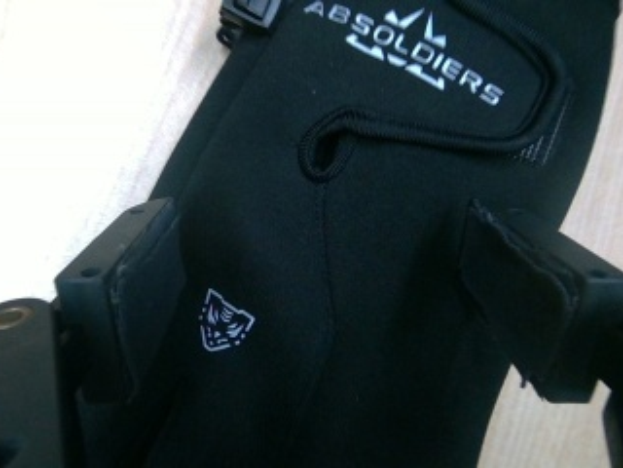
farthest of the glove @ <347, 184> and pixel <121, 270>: The glove @ <347, 184>.
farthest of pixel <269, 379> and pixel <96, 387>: Pixel <269, 379>.
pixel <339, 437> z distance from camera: 9.1 centimetres.
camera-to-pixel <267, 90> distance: 9.3 centimetres.
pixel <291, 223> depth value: 9.1 centimetres.
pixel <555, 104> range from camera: 9.7 centimetres.
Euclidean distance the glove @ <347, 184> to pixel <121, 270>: 4.9 centimetres.
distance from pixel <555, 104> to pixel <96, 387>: 11.0 centimetres.
